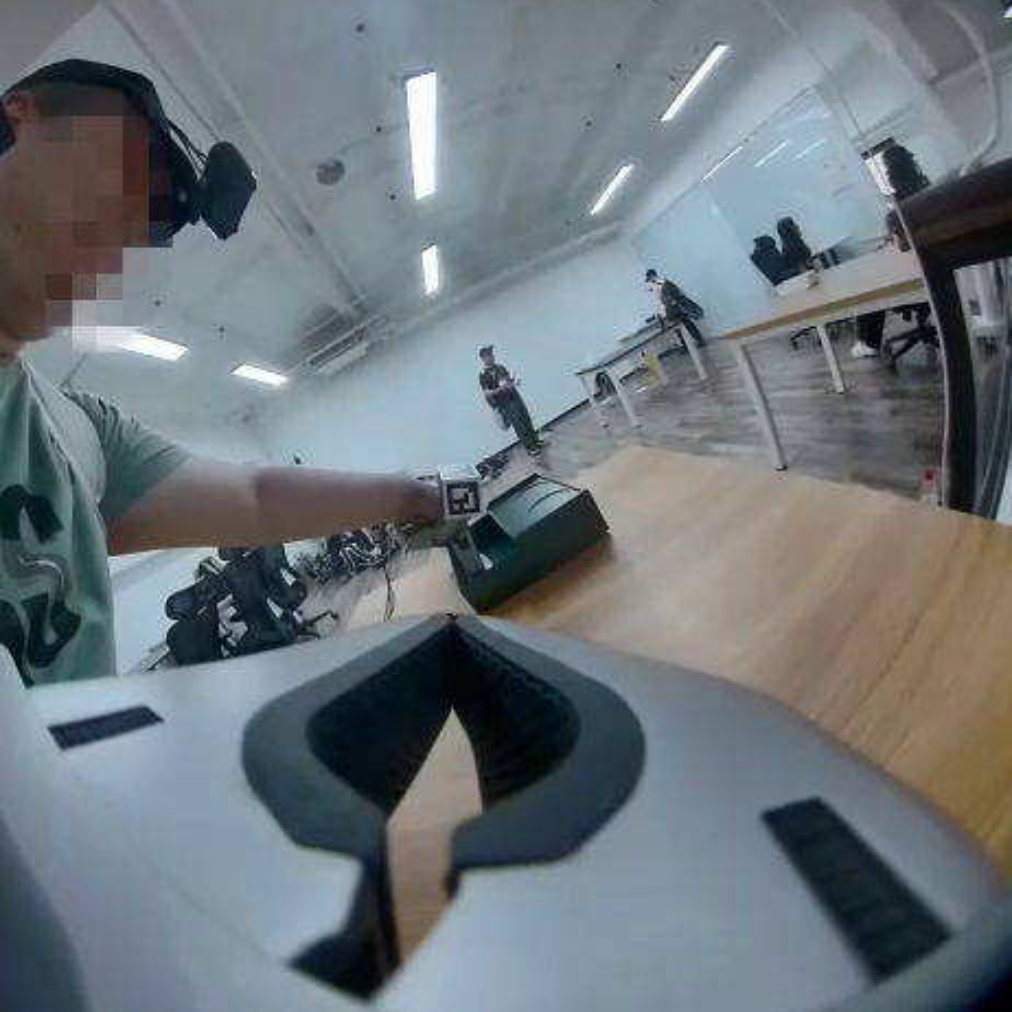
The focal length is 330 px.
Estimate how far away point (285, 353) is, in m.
4.960
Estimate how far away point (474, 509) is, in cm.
53.2
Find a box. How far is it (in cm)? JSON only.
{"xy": [529, 537], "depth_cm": 49.2}
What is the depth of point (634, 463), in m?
0.684
